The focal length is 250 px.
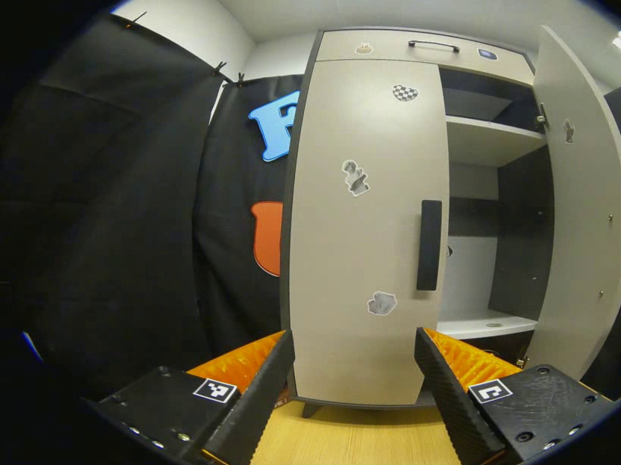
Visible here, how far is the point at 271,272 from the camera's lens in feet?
2.638

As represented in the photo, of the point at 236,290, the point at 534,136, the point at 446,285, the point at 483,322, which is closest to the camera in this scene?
the point at 534,136

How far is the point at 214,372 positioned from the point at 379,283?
0.280m

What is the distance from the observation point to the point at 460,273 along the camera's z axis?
54.7 centimetres

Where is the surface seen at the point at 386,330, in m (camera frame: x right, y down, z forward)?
(0.108, 0.171, 0.327)

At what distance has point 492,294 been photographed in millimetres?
511

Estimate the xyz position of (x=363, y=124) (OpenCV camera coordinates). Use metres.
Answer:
(0.075, -0.190, 0.334)

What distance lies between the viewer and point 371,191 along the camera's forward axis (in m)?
0.332

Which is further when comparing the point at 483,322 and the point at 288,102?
the point at 288,102

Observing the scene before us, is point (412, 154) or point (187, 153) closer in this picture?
point (412, 154)

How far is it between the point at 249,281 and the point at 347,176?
61.8cm

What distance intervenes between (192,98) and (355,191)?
2.671ft

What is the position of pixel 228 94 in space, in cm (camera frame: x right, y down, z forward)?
(-39.8, -67.0, 86.4)

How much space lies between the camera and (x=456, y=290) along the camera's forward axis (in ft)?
1.802

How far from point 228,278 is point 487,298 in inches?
33.22

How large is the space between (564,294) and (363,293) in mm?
356

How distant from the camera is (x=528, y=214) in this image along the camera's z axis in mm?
367

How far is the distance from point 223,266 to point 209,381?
2.639 feet

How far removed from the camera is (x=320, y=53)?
0.355 metres

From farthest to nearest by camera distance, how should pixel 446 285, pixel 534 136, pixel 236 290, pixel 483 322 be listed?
pixel 236 290 → pixel 446 285 → pixel 483 322 → pixel 534 136

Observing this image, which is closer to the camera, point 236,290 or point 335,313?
point 335,313

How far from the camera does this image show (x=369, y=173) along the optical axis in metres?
0.332

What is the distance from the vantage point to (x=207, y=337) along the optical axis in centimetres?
82.3
